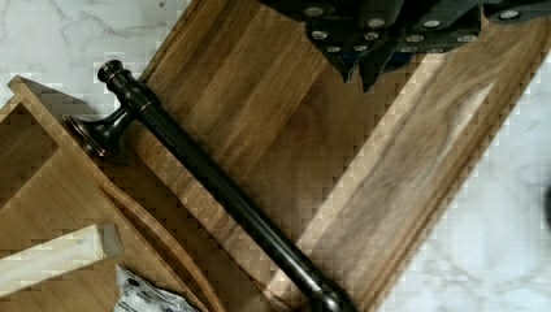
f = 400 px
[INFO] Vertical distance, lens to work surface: 39.1 cm
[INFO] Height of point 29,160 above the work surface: 5.3 cm
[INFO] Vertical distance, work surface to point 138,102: 8.5 cm
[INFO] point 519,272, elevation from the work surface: 0.0 cm
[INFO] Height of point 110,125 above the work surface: 8.7 cm
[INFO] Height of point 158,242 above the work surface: 10.0 cm
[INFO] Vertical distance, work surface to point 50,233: 3.5 cm
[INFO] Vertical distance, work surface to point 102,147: 10.0 cm
